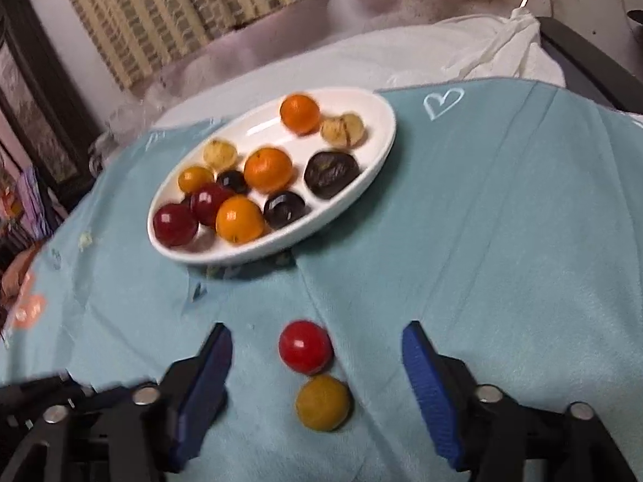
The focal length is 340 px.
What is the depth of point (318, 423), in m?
0.14
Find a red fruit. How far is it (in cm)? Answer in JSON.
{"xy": [303, 344], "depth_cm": 17.1}
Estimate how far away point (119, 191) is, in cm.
51.0
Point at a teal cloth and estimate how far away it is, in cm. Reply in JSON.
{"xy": [564, 244], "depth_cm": 14.5}
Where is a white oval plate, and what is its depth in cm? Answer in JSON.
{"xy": [261, 127], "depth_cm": 39.9}
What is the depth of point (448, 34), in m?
0.43
